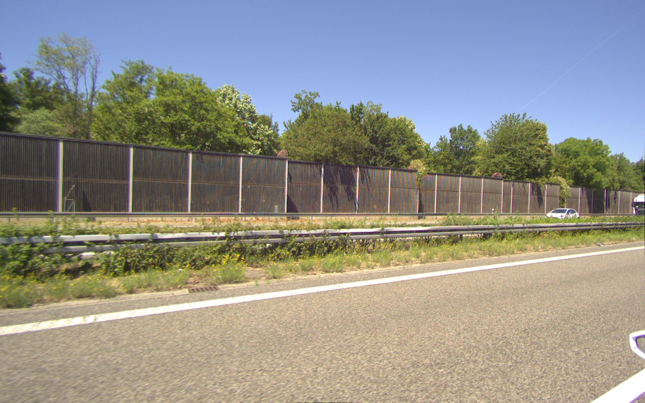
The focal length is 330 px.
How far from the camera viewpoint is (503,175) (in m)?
52.6

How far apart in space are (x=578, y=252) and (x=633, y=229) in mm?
11343

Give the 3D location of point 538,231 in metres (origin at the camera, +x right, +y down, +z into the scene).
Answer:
(9.19, 1.14, 14.26)

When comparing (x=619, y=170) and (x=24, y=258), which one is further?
(x=619, y=170)

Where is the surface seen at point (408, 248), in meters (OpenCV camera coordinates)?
(2.33, 1.20, 9.26)

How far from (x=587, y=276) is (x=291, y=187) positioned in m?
25.8

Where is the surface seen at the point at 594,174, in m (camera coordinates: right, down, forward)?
(47.09, -4.95, 57.83)

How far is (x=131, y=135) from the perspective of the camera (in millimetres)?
28062

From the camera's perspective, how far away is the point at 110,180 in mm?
23343

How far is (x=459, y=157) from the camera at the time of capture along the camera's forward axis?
73238mm

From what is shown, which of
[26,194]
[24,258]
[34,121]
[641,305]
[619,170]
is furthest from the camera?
[619,170]

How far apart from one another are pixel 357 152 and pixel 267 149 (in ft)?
57.0

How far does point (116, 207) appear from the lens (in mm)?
23530

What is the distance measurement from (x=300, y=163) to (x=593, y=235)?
74.8 feet

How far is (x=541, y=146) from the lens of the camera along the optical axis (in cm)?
5199

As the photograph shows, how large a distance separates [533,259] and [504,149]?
51.0 meters

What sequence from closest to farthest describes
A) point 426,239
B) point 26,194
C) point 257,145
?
point 426,239 → point 26,194 → point 257,145

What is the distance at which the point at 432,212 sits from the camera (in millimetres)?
36959

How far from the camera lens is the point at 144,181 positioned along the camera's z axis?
80.0 ft

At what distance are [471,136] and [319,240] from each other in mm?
71884

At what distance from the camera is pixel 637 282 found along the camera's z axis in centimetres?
667

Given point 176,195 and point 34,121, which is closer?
point 176,195

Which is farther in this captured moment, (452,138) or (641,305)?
(452,138)
